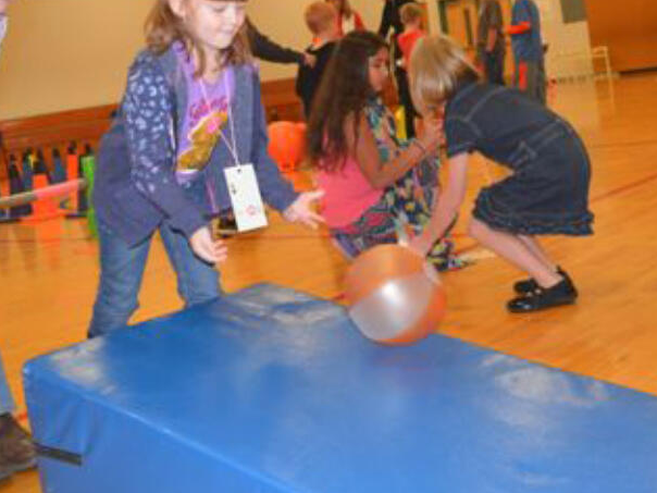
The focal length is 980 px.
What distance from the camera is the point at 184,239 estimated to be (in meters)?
2.58

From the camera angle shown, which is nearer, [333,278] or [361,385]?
[361,385]

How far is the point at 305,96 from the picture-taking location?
6.41m

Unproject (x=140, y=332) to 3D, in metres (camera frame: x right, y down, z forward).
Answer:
(-0.43, 0.20, 2.26)

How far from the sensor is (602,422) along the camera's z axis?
68.7 inches

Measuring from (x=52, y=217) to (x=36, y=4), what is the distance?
6.91m

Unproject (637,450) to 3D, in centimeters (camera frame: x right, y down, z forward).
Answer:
(51, 34, 164)

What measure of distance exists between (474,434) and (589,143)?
6.37m

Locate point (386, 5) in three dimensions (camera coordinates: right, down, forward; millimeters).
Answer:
(475, -1961, 7846)

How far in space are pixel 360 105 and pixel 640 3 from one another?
43.2 ft

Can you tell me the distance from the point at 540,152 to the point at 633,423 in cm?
165

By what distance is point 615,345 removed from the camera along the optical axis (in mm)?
2796

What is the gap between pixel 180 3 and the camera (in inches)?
88.1

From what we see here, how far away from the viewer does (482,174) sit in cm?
719

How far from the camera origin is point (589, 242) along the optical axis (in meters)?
4.19

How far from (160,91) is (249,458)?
0.96 metres

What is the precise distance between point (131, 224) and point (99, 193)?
0.43 feet

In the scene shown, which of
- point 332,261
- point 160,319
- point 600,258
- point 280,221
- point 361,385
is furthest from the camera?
point 280,221

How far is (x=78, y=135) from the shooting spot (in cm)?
1428

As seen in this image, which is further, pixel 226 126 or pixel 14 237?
pixel 14 237

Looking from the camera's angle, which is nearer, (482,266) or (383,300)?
(383,300)

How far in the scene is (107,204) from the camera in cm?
244

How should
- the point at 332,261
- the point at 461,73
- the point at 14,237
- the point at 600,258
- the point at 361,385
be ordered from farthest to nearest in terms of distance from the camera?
the point at 14,237 → the point at 332,261 → the point at 600,258 → the point at 461,73 → the point at 361,385
